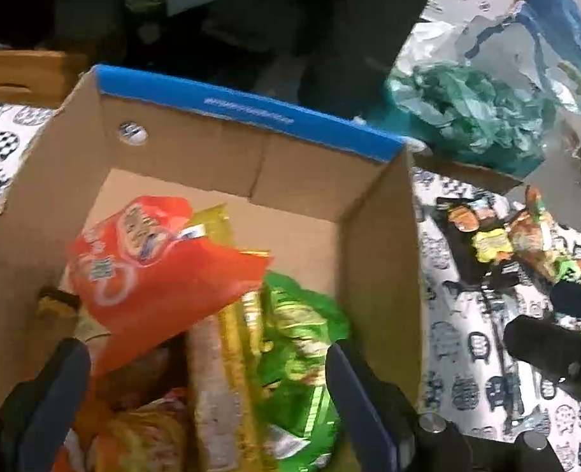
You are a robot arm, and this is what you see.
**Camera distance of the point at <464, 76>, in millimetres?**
Approx. 480 millimetres.

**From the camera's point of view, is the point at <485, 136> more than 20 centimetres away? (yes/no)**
Yes.

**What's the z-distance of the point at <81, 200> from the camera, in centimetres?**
Approx. 26.0 centimetres.

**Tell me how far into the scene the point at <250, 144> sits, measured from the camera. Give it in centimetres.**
Approx. 27.5 centimetres.

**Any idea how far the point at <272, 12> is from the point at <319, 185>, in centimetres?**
Approx. 34.5 centimetres.

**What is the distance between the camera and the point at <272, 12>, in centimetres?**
Approx. 50.0 centimetres.

